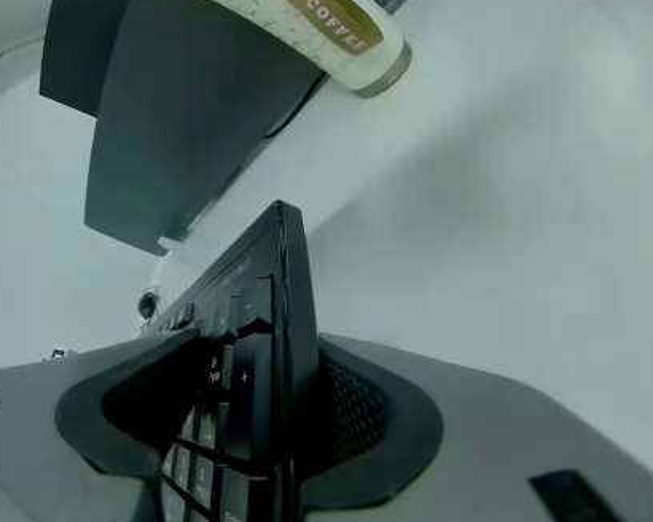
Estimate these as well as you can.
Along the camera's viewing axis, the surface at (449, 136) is 13.0 cm out.
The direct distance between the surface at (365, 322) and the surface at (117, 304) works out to 138.9 cm.
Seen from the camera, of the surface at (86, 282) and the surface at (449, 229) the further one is the surface at (86, 282).
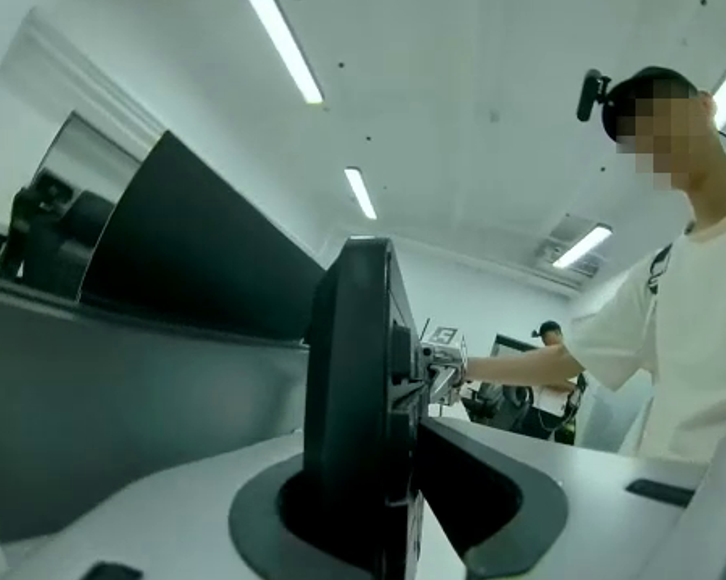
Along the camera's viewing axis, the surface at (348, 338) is 7.0 cm out.
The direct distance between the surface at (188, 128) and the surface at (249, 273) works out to 306.7 cm.
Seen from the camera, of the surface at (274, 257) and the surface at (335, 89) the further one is the surface at (335, 89).
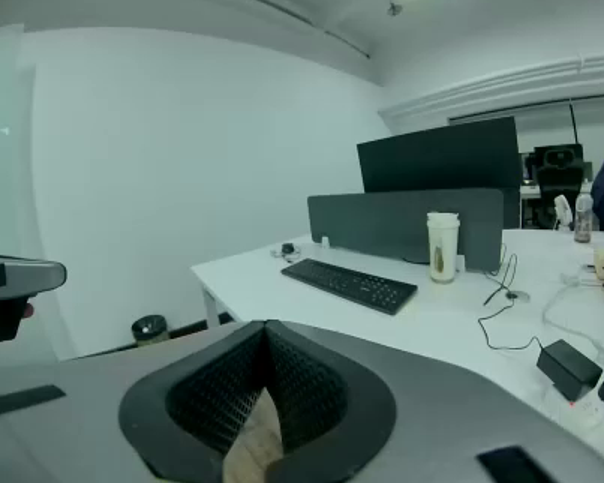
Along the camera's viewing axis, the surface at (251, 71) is 173.7 cm out.
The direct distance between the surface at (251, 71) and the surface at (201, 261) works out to 179.9 cm.
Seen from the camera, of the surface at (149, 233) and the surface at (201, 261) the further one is the surface at (201, 261).
